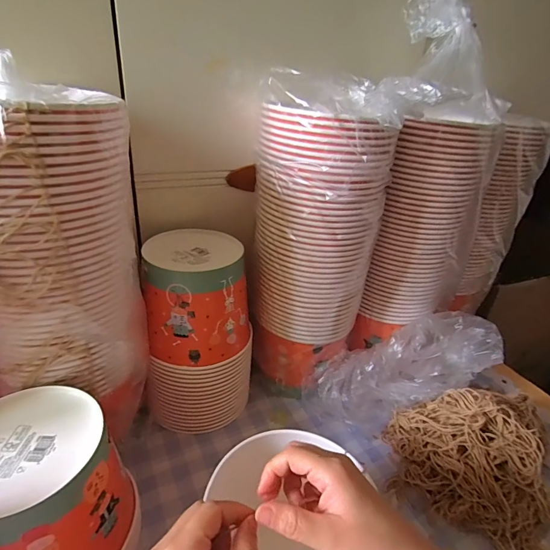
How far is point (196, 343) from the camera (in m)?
0.468
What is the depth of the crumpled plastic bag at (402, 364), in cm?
55.5
